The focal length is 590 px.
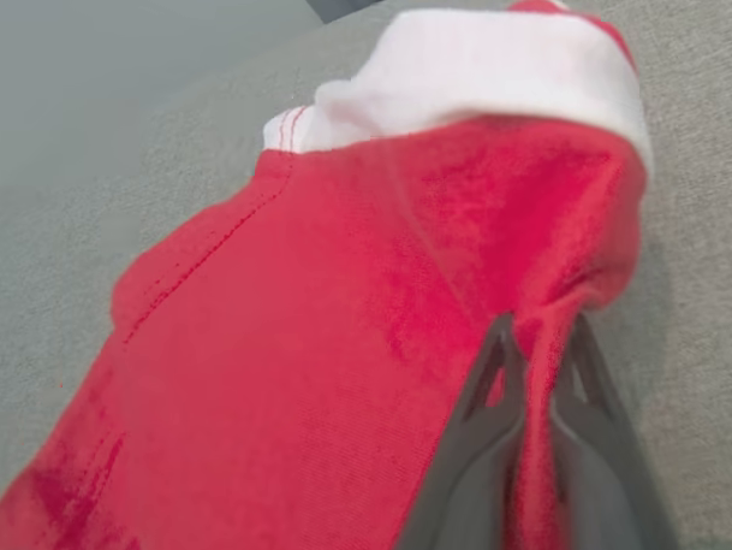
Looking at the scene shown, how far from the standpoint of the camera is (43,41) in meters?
0.698

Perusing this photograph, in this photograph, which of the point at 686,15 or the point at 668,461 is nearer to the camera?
the point at 668,461

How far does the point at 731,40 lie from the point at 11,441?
0.991ft

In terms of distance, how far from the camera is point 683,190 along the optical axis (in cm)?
15.2

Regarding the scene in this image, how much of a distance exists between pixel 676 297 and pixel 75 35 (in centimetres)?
70.6

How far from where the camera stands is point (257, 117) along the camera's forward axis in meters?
0.294

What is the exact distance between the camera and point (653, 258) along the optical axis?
148 mm

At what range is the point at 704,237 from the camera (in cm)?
14.2

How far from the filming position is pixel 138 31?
0.679m

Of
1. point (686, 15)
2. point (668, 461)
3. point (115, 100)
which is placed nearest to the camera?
point (668, 461)

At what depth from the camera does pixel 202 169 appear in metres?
0.295

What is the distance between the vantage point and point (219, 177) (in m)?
0.283

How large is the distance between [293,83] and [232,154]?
4.5 cm

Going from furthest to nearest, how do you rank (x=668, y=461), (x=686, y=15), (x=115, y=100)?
(x=115, y=100)
(x=686, y=15)
(x=668, y=461)

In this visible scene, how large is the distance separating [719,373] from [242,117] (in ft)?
0.811

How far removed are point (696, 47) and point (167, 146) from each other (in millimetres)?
254

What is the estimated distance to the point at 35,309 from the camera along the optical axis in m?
0.311

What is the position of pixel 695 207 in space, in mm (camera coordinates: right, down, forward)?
(89, -19, 147)

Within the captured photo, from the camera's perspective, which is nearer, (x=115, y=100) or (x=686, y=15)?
(x=686, y=15)

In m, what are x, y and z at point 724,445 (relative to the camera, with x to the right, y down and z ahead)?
(0.080, 0.039, 0.119)

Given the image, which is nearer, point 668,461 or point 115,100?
point 668,461

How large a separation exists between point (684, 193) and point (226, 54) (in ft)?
2.053

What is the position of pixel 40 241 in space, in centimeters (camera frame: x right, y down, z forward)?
(-15.9, -1.7, 34.8)
